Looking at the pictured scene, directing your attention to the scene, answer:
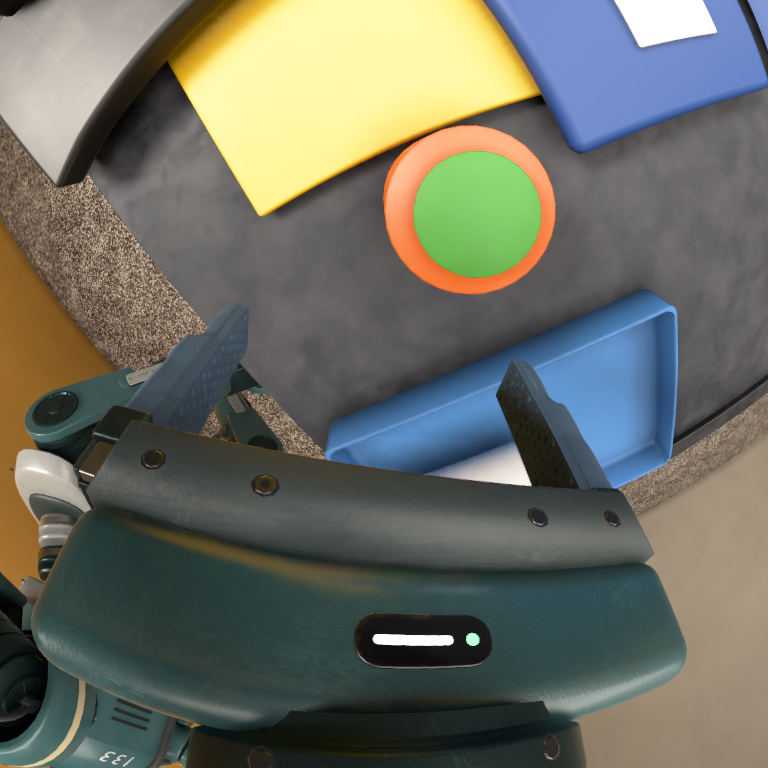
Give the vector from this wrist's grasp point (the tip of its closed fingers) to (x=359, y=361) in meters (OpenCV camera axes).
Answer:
(-0.020, -0.007, 0.172)

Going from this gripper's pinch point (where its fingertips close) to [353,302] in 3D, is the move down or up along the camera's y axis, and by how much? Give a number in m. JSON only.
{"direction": "up", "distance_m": 0.052}

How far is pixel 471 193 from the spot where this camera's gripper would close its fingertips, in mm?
92

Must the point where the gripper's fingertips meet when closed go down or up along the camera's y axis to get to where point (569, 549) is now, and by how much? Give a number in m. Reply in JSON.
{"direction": "down", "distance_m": 0.044}

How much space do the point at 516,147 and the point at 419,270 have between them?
0.087 metres

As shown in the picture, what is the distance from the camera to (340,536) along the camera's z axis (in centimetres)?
5.3

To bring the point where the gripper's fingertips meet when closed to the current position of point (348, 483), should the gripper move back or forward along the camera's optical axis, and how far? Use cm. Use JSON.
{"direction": "back", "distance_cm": 9.0}

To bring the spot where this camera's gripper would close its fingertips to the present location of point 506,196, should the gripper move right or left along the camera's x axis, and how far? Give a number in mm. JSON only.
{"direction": "right", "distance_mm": 62}

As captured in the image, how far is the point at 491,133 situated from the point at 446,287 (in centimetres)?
9.0

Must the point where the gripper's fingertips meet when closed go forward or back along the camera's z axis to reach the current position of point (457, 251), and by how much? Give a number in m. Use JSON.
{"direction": "forward", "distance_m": 0.028}

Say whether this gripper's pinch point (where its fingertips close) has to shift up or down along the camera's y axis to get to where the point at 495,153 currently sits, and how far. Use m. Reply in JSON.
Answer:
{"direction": "up", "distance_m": 0.104}

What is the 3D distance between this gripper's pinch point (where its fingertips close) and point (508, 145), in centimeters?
12.7

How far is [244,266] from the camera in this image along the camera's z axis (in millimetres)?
273

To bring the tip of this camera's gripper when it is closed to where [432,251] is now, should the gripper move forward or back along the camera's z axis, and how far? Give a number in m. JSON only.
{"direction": "forward", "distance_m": 0.029}

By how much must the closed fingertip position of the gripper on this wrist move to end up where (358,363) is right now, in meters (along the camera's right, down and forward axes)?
(-0.021, -0.005, 0.173)

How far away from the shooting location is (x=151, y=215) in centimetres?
24.3

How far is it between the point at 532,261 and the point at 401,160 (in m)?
0.092

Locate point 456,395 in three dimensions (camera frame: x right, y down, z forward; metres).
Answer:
(0.058, 0.009, 0.297)

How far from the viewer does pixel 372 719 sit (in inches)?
1.13

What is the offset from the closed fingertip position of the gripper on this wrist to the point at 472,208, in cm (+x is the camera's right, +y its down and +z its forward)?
(4.5, -7.3, 1.4)
